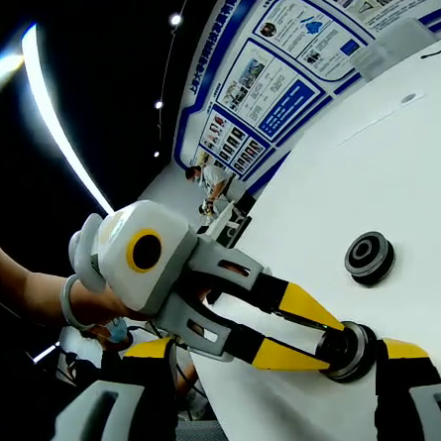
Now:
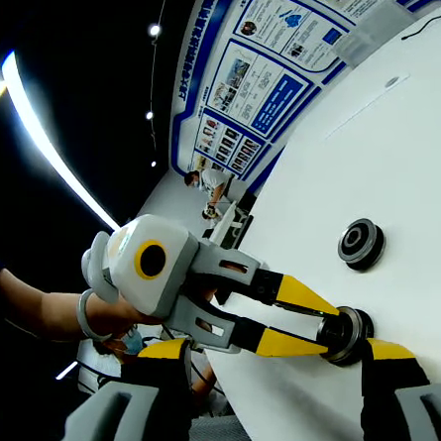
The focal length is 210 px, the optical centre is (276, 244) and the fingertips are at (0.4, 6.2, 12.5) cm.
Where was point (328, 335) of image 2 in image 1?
[330, 350]
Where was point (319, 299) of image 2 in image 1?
[324, 312]
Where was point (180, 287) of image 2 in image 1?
[173, 284]
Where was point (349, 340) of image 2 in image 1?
[353, 357]
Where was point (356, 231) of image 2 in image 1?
[366, 244]
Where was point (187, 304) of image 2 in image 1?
[180, 304]
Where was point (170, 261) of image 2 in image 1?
[166, 254]
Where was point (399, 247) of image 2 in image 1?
[409, 263]
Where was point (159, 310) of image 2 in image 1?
[148, 307]
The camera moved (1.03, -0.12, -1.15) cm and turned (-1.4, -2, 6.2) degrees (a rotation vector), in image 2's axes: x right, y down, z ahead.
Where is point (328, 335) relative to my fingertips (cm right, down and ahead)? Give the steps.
In image 1: (330, 350)
Lens distortion: too large to triangulate
Depth by eye ≈ 13.7 cm
Right of the camera ≈ 3.7 cm
Down from the camera ≈ 6.5 cm
Offset = (right, down, depth) - fingertips = (3.7, 6.5, 13.7) - (0.4, 6.2, 12.5) = (3.3, 0.3, 1.2) cm
Between the fingers? maybe
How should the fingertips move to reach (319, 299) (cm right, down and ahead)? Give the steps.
In image 1: (324, 312)
Lens distortion: small
Corrected for the turn = (324, 312) rotated by (1.4, 2, -6.2) degrees = (338, 301)
Shift in x = 338 - 319 = 19 px
Pixels from centre = 338 - 276 = 62 px
Depth = (focal length * move right - pixels from centre * move ahead) / shift = (210 * 1.03 - 62 * (-1.15)) / 19 = (216.3 - (-71.3)) / 19 = 287.6 / 19 = 15.1 cm
Right of the camera ≈ 3.2 cm
Down from the camera ≈ 4.1 cm
Offset = (right, down, depth) - fingertips = (3.2, 4.1, 15.1) - (0.4, 6.2, 12.5) = (2.8, -2.1, 2.6) cm
Between the fingers? no
